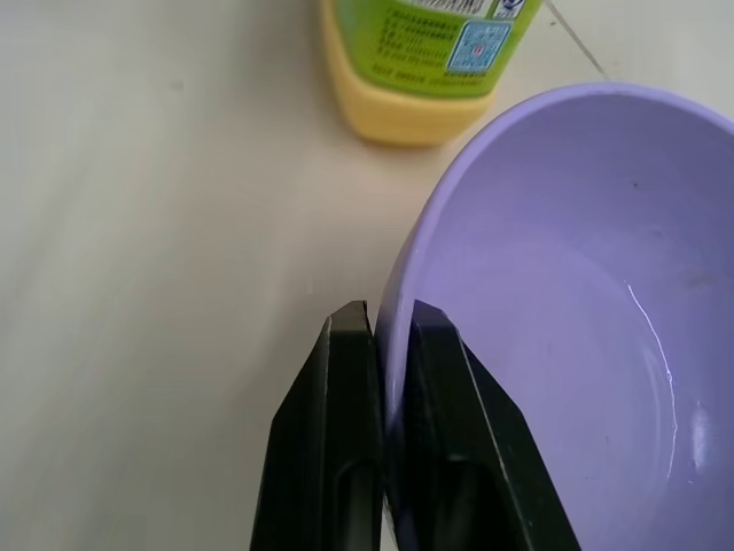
**Question:** Where along the depth axis is the spot at (703, 208), counting from the camera?
**Answer:** 12.5 centimeters.

**Question:** Give me the range from the camera to the spot at (463, 96).
**Answer:** 16.0 centimeters.

**Question:** Distance of the spot at (729, 203) from the lens?
**Answer:** 12.0 centimeters.

**Question:** Please compare the spot at (327, 348) and the spot at (695, 313) and say which is nearer to the camera.
**Answer:** The spot at (327, 348).

**Question:** Need depth of the spot at (629, 323) from the camera.
**Answer:** 14.1 centimeters.

**Question:** Q: distance between the spot at (463, 96) and the spot at (729, 203)?
**Answer:** 8.6 centimeters.

